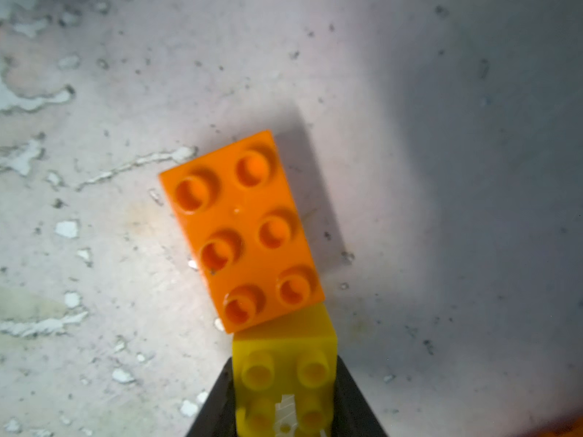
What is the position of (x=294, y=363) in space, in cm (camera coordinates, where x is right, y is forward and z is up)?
(0.1, 7.4, -4.1)

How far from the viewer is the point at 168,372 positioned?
96mm

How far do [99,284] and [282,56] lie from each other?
0.329 ft

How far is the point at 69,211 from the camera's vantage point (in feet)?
0.272

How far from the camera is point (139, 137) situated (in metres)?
0.081

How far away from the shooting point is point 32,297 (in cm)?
8.7

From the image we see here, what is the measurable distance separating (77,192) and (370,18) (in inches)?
4.37

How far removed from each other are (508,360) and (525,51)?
0.355 ft

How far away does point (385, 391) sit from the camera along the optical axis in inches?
4.12

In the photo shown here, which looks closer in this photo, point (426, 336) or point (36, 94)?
point (36, 94)

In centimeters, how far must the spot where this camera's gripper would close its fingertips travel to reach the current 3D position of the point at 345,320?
3.0

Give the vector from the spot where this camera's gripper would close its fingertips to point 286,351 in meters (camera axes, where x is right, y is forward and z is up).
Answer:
(0.003, -0.020, 0.016)

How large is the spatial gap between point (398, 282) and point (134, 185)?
4.03 inches

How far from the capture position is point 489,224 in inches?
3.73

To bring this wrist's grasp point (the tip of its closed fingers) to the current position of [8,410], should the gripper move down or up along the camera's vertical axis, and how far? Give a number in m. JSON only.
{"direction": "down", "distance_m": 0.021}

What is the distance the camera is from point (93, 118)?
7.9cm

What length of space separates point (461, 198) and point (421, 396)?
79 millimetres

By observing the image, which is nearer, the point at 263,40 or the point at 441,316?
the point at 263,40

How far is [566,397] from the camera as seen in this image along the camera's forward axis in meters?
0.111

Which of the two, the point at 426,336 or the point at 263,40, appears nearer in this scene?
the point at 263,40

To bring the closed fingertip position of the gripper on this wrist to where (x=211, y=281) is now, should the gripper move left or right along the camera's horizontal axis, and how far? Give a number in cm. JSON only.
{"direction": "left", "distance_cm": 1.9}

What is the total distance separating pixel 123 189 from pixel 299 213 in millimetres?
62

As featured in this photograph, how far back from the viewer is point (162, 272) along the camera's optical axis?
3.51 inches

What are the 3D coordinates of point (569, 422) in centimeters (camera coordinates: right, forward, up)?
(12.3, 11.4, -8.5)

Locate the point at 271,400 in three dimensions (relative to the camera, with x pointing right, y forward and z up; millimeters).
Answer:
(-6, 75, -53)
